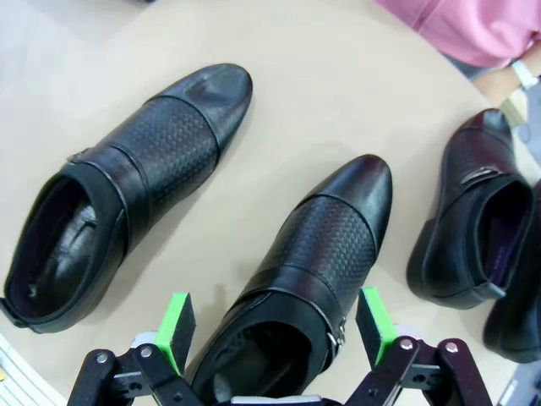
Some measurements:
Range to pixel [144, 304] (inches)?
Estimated at 9.5 in.
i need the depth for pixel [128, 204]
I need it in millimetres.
About 173 mm.
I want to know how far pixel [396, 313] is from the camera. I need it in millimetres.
Roughly 274 mm.
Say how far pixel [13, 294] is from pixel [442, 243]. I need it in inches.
The distance is about 13.2 in.
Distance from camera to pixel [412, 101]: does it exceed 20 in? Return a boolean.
false
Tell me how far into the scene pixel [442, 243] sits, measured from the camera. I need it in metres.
Roughly 0.240 m.
